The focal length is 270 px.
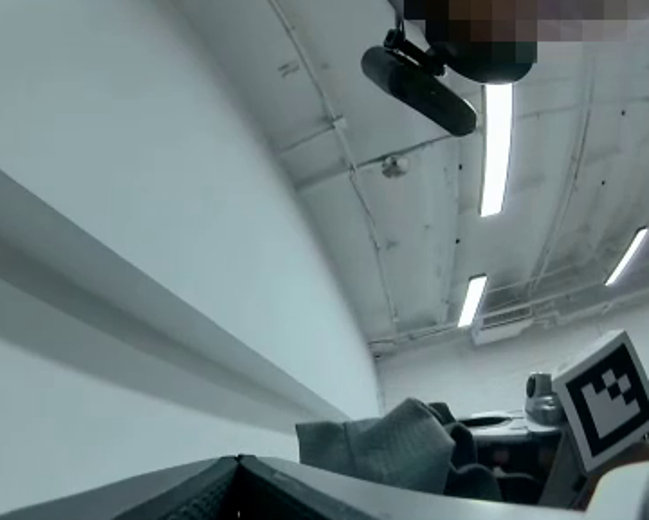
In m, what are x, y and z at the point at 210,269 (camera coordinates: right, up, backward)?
(-0.247, -0.015, -0.566)

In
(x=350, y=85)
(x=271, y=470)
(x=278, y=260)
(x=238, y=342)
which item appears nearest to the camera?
(x=271, y=470)

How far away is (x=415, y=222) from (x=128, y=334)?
2891 millimetres

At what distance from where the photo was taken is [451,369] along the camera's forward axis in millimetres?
4428

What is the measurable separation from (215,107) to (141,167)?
29.11 inches

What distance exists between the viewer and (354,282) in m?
3.211

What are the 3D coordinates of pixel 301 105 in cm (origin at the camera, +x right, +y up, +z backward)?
(-9.6, 99.0, -173.5)

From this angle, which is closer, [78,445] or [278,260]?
[78,445]

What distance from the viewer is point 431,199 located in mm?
2755

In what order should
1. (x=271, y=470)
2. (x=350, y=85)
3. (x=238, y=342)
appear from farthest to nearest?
1. (x=350, y=85)
2. (x=238, y=342)
3. (x=271, y=470)

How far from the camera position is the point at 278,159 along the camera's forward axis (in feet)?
6.230

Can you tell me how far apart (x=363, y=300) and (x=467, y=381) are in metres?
2.495

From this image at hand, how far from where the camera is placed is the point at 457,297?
4191 millimetres

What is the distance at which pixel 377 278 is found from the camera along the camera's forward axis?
3.210 m

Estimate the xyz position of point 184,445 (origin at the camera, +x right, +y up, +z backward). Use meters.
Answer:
(-0.293, -0.412, -0.459)

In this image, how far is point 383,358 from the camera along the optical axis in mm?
4773

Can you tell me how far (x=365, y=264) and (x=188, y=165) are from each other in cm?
249.0

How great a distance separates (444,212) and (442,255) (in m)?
0.668

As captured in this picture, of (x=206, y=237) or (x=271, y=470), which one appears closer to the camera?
(x=271, y=470)

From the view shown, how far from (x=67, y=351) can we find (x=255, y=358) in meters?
0.470

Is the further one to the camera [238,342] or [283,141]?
[283,141]

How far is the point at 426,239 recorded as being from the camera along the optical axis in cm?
315.0

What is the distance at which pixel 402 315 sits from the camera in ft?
13.851
